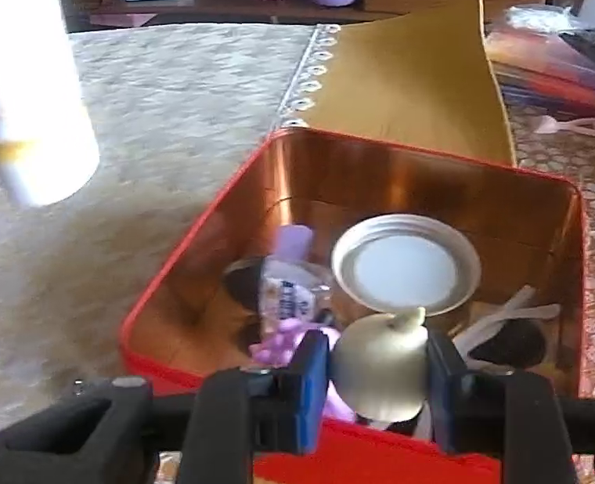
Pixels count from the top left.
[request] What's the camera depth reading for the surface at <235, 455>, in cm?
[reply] 7.1
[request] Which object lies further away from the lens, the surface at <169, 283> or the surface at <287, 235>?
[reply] surface at <287, 235>
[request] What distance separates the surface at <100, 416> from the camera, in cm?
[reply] 8.4
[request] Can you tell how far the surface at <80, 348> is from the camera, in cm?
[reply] 30.5
